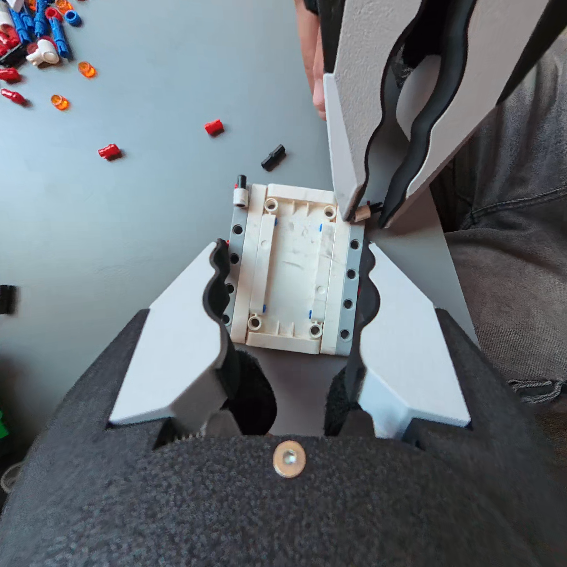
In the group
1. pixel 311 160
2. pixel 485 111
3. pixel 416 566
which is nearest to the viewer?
pixel 416 566

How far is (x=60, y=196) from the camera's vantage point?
157 millimetres

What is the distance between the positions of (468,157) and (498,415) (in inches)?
13.84

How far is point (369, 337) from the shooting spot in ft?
0.262

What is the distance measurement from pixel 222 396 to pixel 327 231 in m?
0.100

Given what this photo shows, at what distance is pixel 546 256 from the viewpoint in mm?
266

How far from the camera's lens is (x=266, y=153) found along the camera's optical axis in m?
0.153

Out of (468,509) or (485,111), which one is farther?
(485,111)

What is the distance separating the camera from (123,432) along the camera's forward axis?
0.060m

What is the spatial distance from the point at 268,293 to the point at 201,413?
0.271 ft

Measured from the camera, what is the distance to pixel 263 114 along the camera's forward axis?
6.08 inches

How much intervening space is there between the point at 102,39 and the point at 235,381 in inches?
8.50

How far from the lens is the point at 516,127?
0.903ft

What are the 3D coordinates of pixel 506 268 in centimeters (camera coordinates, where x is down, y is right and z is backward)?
(-1.6, 24.2, -27.9)

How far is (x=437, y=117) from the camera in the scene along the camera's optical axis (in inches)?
3.94

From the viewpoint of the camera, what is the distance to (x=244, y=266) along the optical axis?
0.473 ft

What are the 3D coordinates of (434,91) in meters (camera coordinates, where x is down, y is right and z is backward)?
(-0.081, 0.063, -0.106)

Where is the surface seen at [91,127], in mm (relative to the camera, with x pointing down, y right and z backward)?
(-92, -112, -158)

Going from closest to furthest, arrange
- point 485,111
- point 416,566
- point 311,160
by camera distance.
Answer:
point 416,566, point 485,111, point 311,160

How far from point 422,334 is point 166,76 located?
0.640 ft

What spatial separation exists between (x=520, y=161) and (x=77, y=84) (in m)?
0.409

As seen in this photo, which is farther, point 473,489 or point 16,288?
point 16,288

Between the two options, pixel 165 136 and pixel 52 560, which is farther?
pixel 165 136
